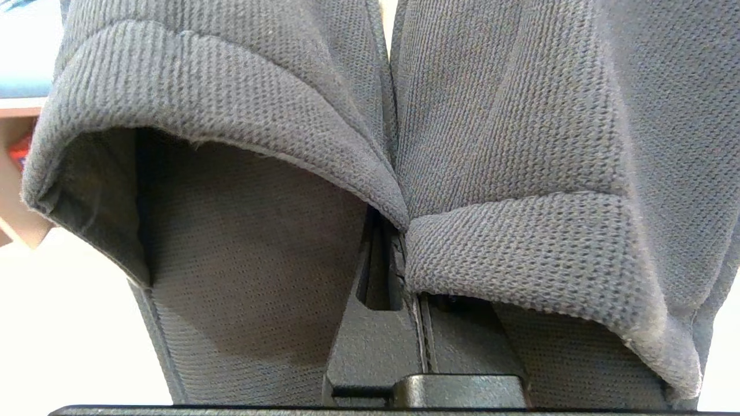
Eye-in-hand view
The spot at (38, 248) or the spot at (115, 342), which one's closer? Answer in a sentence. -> The spot at (115, 342) is closest.
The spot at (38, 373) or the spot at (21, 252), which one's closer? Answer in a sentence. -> The spot at (38, 373) is closest.
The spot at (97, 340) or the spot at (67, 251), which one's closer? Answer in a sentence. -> The spot at (97, 340) is closest.
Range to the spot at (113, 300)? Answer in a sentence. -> I'd estimate 0.730 meters.
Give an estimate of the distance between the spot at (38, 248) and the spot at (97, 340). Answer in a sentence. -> I get 0.305 meters.
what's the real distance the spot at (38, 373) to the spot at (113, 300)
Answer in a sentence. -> My estimate is 0.160 meters.
